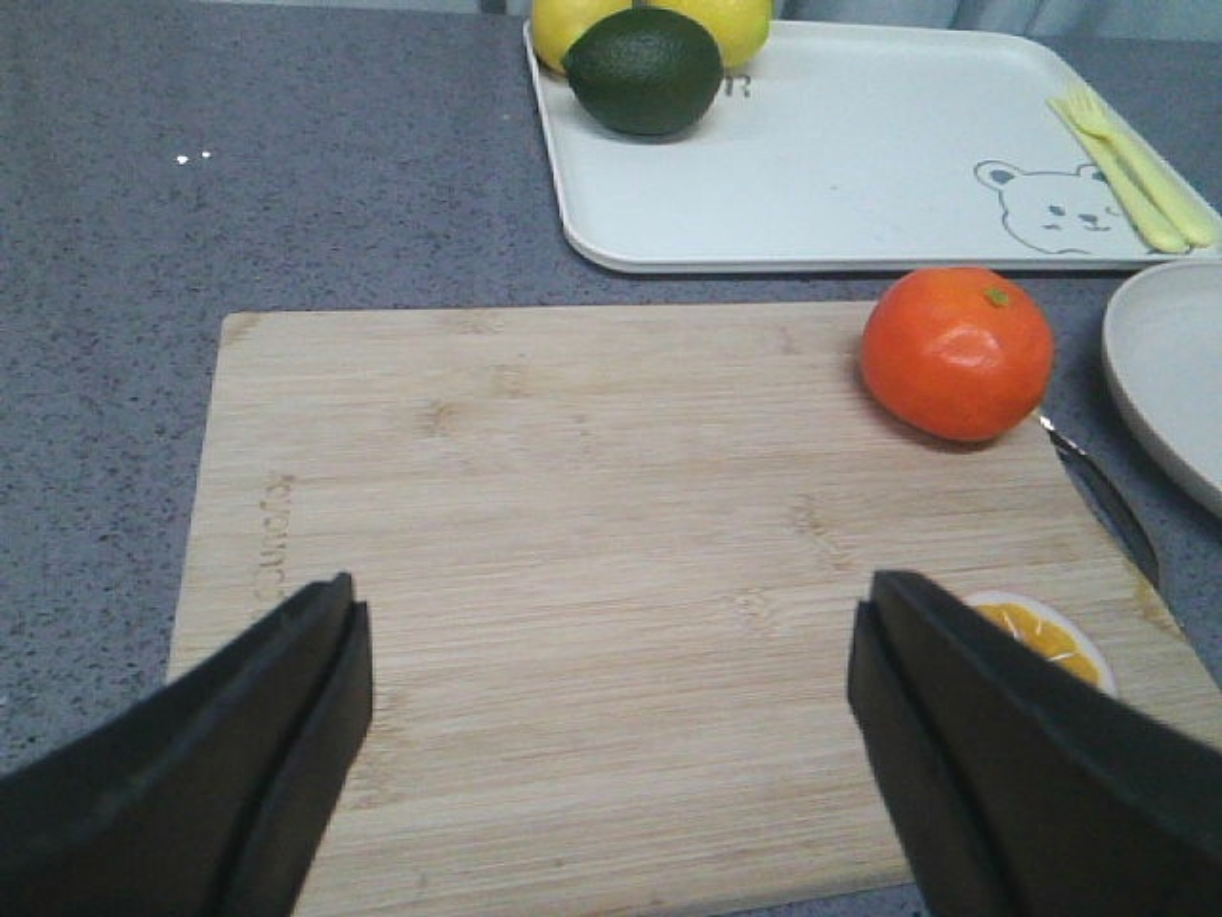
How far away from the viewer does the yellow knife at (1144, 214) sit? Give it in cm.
53.0 cm
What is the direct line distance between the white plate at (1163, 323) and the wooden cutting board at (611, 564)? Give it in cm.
32.0 cm
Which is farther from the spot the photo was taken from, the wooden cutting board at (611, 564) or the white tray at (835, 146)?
the white tray
